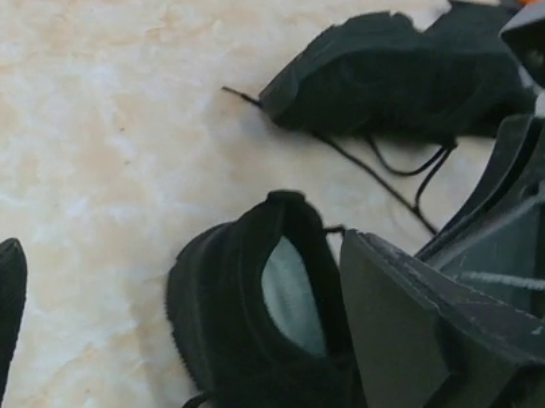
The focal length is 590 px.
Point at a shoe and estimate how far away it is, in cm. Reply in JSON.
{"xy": [382, 80], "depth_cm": 42.2}
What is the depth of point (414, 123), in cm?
45.6
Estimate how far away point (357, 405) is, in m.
0.269
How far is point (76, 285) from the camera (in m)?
0.371
